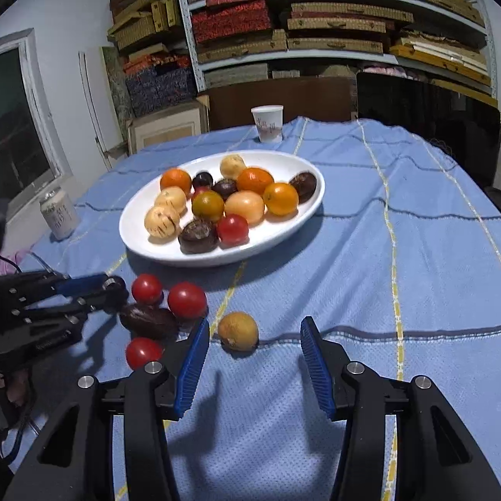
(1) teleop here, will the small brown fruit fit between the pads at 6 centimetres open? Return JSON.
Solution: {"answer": true}
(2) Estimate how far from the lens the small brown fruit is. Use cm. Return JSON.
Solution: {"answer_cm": 15.2}
